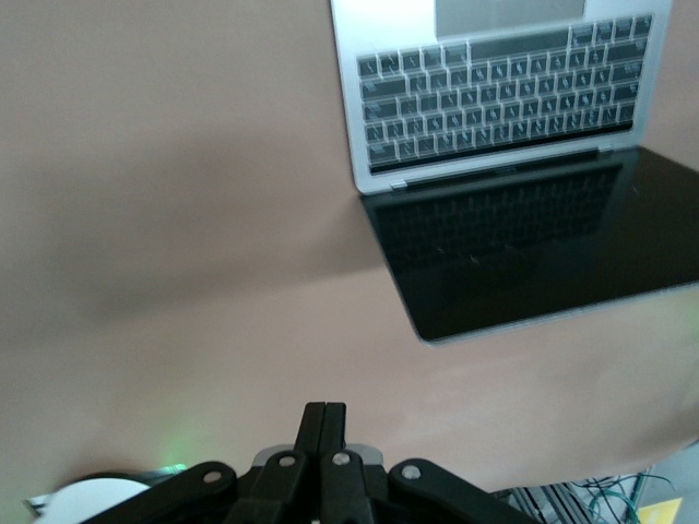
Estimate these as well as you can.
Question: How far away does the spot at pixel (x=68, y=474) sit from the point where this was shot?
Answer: Approximately 52.4 centimeters.

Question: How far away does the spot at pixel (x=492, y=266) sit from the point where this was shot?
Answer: Approximately 29.7 centimeters.

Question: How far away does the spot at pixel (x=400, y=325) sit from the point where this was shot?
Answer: Approximately 50.0 centimeters.

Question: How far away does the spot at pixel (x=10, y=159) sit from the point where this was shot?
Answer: Approximately 34.5 centimeters.

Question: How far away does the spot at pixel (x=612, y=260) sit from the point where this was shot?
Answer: Approximately 28.6 centimeters.

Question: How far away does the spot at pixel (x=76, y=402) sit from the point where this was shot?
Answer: Approximately 47.3 centimeters.

